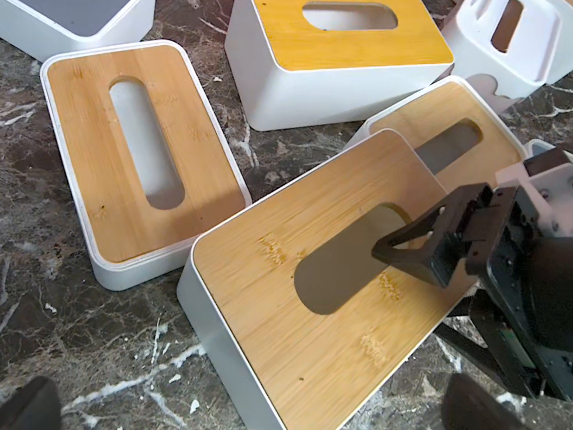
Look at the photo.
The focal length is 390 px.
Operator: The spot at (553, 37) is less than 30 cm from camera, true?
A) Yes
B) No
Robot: B
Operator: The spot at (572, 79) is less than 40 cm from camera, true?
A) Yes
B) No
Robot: B
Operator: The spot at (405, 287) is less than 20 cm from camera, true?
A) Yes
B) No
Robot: B
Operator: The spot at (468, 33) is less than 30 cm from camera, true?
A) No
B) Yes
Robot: A
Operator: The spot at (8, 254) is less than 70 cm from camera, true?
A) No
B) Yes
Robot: B
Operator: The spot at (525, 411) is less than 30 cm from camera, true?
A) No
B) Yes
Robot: A
